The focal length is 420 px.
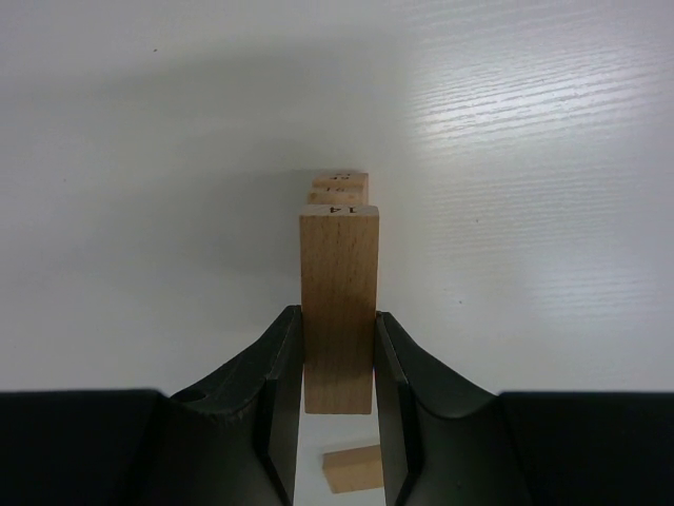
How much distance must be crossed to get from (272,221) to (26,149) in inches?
6.06

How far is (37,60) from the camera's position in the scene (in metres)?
0.227

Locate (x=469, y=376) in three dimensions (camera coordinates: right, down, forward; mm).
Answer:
(81, 77, 268)

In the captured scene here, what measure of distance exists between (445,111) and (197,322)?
0.201m

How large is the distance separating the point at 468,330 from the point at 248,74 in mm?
195

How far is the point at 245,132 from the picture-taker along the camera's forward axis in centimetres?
22.9

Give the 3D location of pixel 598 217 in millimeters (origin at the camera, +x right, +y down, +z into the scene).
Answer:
(140, -22, 226)

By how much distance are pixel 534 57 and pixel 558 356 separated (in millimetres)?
174

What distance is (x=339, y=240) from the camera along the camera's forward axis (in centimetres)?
12.8

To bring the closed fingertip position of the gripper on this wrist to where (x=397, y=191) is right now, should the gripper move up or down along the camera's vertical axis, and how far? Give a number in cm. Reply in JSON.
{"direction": "up", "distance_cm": 5.9}

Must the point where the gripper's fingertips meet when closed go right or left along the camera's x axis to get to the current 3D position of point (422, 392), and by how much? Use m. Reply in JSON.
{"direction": "right", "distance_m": 0.016}

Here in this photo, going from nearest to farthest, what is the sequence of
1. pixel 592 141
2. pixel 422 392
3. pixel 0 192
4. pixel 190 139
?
pixel 422 392 < pixel 592 141 < pixel 190 139 < pixel 0 192

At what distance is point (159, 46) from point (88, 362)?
0.220 metres

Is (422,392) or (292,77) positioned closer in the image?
(422,392)

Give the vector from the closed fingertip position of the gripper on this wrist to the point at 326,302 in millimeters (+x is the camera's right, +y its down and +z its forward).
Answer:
(-3, -7, -15)

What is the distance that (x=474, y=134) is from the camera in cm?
21.8

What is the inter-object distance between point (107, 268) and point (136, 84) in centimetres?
11.7

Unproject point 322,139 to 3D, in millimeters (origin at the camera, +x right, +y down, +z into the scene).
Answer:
(-12, -65, 226)

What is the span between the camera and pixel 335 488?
0.970 ft

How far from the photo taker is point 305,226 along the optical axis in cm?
12.6

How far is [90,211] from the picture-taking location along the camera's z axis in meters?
0.255

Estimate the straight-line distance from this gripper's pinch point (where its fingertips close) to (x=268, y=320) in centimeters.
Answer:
13.0

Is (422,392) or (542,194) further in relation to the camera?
(542,194)

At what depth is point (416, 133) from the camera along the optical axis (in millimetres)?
220

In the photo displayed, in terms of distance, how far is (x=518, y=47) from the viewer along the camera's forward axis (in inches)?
7.94

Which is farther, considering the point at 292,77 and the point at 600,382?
the point at 600,382

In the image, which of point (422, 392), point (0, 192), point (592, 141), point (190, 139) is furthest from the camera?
point (0, 192)
